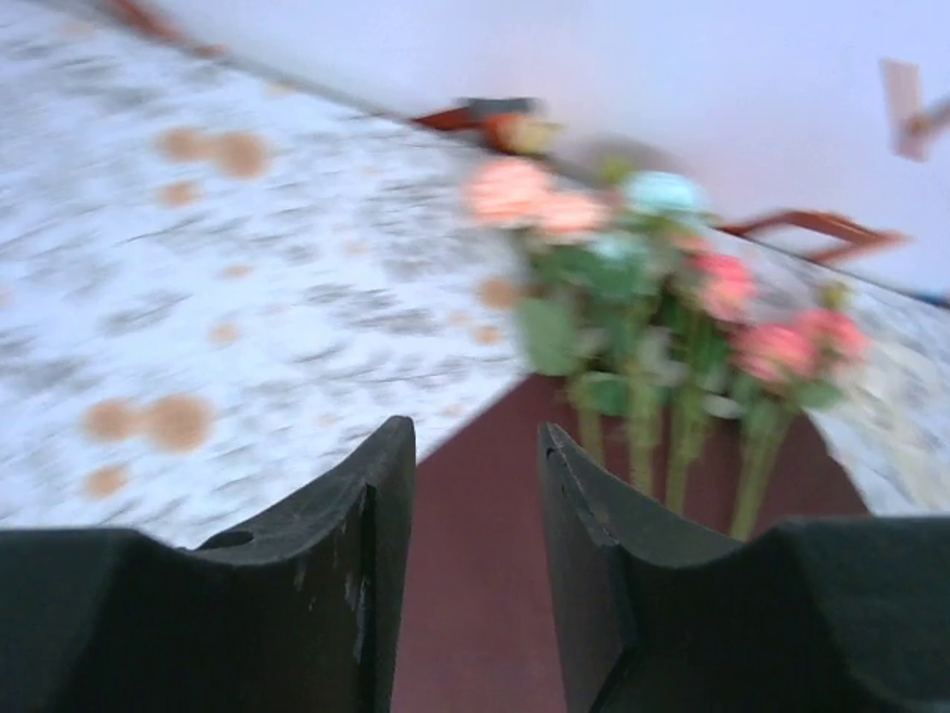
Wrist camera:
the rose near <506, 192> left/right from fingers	0.024 m right
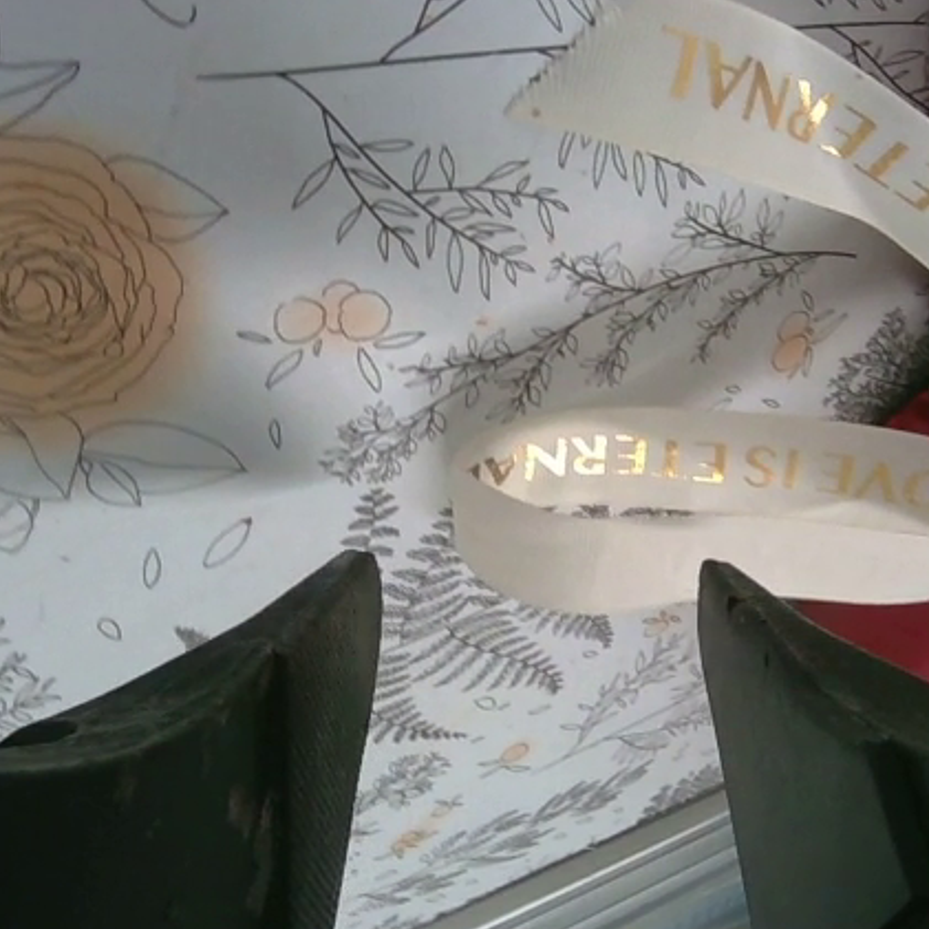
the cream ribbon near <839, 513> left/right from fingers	0.062 m right
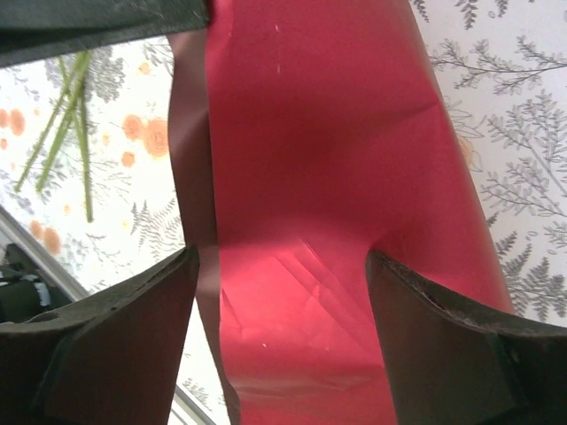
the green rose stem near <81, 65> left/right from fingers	0.252 m left
